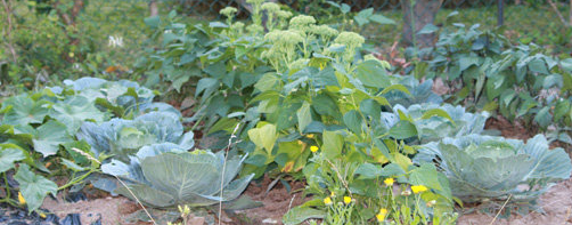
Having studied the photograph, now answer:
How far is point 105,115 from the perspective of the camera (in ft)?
9.33

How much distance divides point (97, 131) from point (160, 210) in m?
0.47

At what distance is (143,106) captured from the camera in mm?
3141

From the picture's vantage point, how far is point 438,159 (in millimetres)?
2664

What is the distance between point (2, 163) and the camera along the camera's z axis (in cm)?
225

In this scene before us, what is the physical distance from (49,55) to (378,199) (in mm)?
3495

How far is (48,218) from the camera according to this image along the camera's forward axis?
93.5 inches

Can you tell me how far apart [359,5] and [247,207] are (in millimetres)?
4941

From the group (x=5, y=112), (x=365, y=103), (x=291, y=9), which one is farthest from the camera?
(x=291, y=9)

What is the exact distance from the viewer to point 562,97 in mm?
3226

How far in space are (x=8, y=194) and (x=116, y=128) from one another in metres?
0.47

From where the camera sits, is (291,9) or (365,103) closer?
(365,103)

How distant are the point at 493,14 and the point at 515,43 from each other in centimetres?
197

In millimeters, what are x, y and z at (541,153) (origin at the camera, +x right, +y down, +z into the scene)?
(983, 158, 2369)

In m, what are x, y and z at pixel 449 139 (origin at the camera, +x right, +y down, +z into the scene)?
(0.64, 0.11, 2.42)

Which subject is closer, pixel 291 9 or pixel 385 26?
pixel 291 9

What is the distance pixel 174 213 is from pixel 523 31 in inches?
191

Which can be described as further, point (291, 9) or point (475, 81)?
point (291, 9)

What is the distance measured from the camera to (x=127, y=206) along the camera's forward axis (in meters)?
2.50

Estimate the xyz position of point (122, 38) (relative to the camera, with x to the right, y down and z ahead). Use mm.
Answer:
(-1375, -623, 5231)

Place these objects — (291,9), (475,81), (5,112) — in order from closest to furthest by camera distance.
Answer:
1. (5,112)
2. (475,81)
3. (291,9)

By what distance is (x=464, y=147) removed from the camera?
7.91ft

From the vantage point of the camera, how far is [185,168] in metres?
2.17
